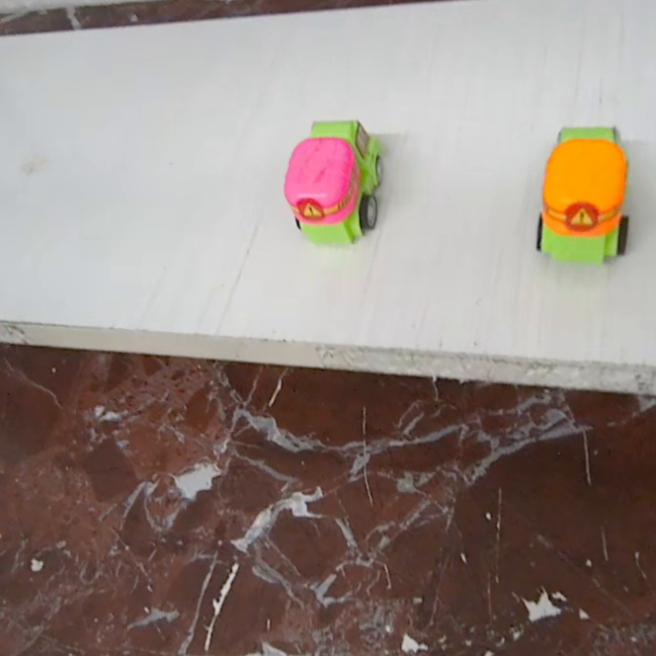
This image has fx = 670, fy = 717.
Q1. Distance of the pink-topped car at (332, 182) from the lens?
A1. 24.2 centimeters.

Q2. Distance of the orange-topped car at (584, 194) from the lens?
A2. 21.1 centimeters.

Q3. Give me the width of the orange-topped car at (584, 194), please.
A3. It's about 2.6 centimeters across.

